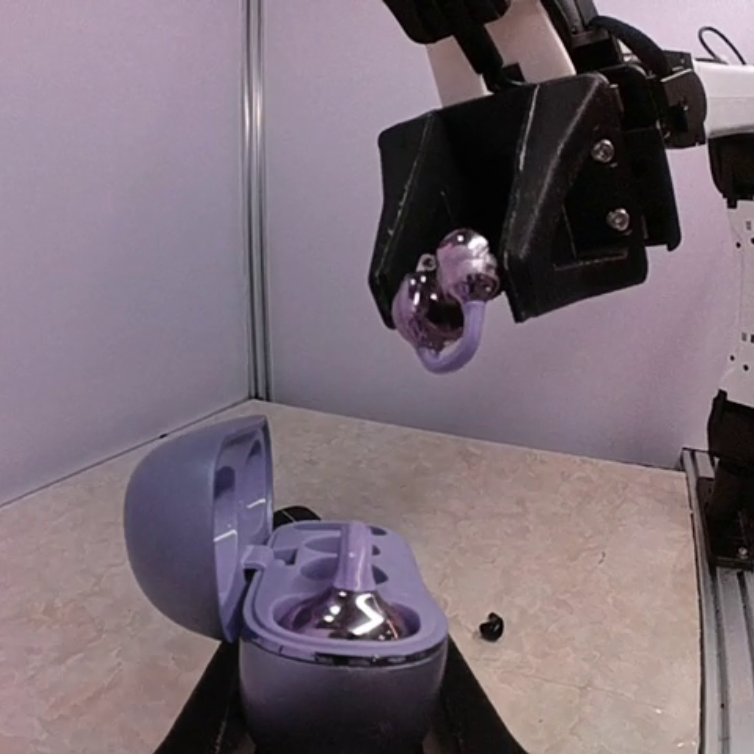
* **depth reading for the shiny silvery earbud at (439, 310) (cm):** 11.4
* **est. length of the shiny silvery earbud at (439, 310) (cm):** 3.0
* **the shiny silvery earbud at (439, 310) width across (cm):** 1.8
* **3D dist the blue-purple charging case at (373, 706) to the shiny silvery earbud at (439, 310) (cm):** 7.9
